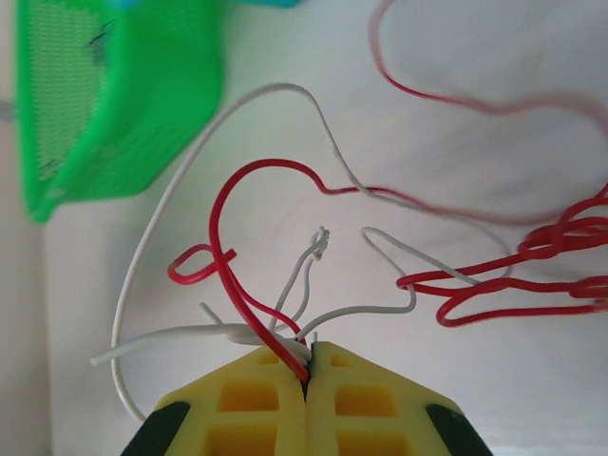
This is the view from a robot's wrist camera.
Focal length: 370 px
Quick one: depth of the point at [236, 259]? From the lens, the point at [236, 259] is about 28.1 cm away.
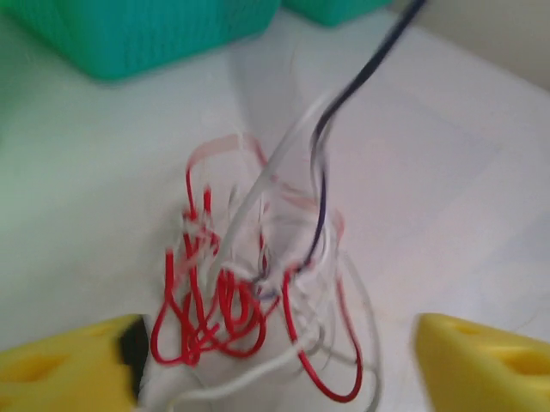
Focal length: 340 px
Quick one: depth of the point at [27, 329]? From the lens, the point at [27, 329] is about 14.0 cm away.
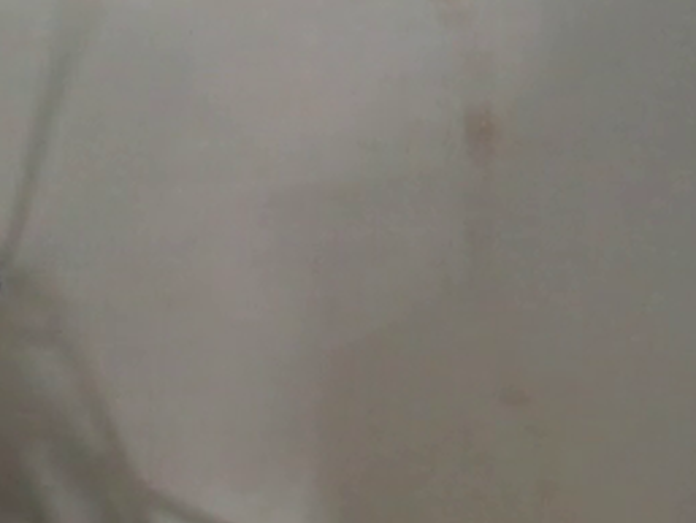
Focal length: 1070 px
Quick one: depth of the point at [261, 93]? From the lens, the point at [261, 93] is about 9.6 cm away.
